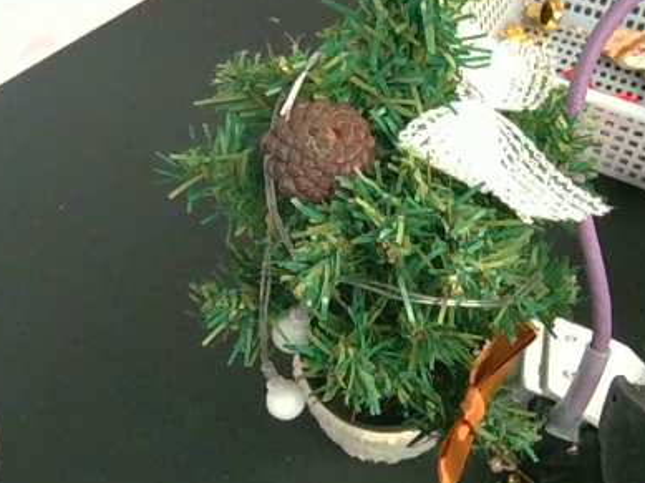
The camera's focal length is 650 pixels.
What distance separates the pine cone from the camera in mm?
about 215 mm

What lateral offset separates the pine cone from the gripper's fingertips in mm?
6 mm right

